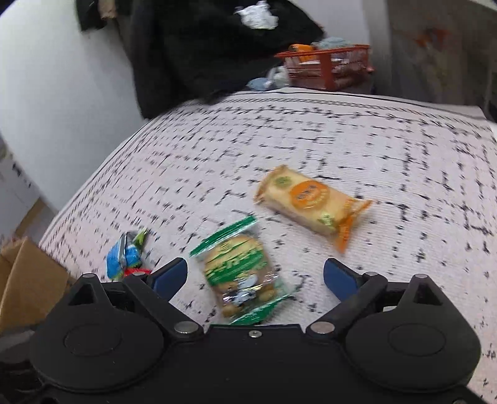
0.1 m of clearance, enough for the green snack packet at pixel (x=239, y=272)?

yes

How much distance lies between the red basket at pixel (x=340, y=67) and the tan biscuit packet at pixel (x=314, y=205), point to point? No need to be exact.

0.32 m

Depth reading at the red basket? No need to be exact.

0.34 m

